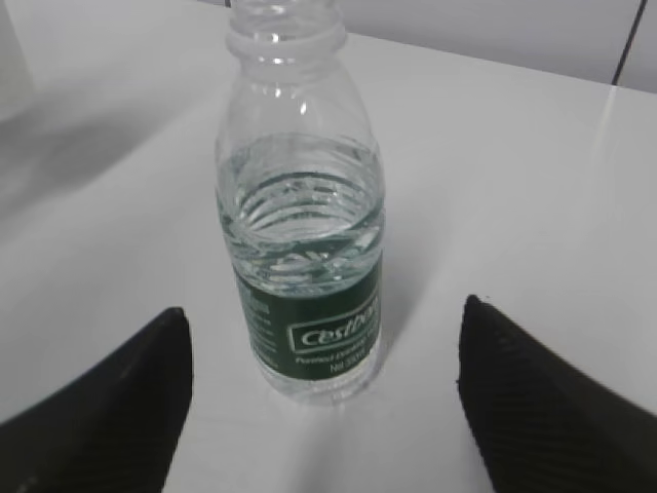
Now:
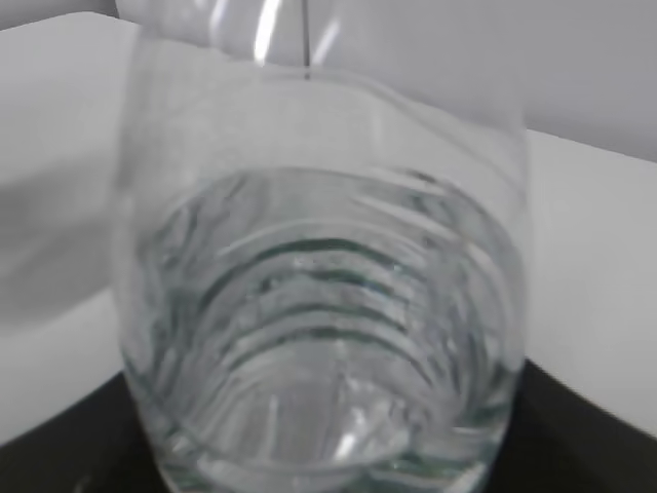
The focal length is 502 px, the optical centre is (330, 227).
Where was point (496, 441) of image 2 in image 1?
on the gripper
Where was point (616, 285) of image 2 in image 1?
[478, 153]
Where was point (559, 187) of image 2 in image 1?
[445, 93]
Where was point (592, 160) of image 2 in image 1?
[469, 71]
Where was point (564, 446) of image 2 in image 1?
on the gripper
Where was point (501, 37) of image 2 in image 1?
out of view
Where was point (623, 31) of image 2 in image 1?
out of view
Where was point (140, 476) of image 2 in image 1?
on the gripper
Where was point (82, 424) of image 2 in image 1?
on the gripper
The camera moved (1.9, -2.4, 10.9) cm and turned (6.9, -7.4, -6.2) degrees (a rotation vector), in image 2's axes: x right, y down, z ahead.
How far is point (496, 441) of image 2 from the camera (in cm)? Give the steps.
In image 1: it moves with the camera, so can't triangulate
Estimated depth ≈ 8.4 cm
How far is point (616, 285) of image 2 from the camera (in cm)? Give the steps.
In image 1: (478, 153)
Lens distortion: small
Without the rotation = (478, 153) rotated by (-6.9, 7.4, 6.2) degrees = (554, 232)
Disparity in x = 554 - 616 = -62 px
Pixels from centre = 554 - 330 = 224 px
Depth = (focal length · move right - pixels from centre · move ahead) / disparity = (502 · 1.9 - 224 · 10.9) / (-62) = (953.8 - 2441.6) / (-62) = -1487.8 / (-62) = 24.0 cm
